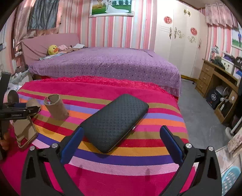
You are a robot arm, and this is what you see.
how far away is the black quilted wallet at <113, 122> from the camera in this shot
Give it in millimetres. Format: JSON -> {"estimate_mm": 176}
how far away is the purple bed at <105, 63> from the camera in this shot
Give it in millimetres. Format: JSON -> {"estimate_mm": 806}
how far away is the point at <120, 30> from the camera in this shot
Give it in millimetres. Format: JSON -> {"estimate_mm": 2114}
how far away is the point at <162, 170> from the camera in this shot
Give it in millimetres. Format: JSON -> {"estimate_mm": 107}
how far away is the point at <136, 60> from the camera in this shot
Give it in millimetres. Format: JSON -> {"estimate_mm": 820}
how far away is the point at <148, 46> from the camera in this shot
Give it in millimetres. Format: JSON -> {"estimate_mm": 2290}
